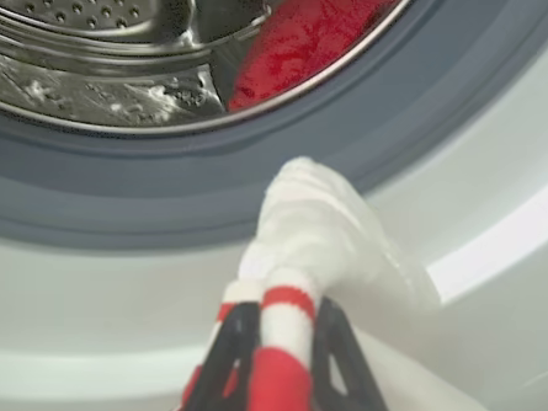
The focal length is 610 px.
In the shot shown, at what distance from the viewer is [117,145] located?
32.3 centimetres

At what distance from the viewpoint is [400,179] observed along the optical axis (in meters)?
0.29

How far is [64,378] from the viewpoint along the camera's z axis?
30.1 cm

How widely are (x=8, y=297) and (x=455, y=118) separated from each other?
0.21m

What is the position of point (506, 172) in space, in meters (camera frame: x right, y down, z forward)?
(0.114, -0.015, 0.299)

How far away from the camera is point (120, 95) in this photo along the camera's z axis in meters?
0.59

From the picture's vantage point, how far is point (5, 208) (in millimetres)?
249

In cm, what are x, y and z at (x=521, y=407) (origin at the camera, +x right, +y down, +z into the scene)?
(18.1, 14.9, 42.6)

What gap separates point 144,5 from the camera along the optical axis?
61.2cm

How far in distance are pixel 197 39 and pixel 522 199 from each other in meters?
0.42

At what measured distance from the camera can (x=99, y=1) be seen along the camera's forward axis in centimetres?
60.2

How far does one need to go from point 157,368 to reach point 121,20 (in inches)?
16.12

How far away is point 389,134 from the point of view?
0.27m

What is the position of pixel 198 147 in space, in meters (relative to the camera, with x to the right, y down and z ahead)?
(-0.039, -0.029, 0.321)

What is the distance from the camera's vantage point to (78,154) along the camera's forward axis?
0.30 m
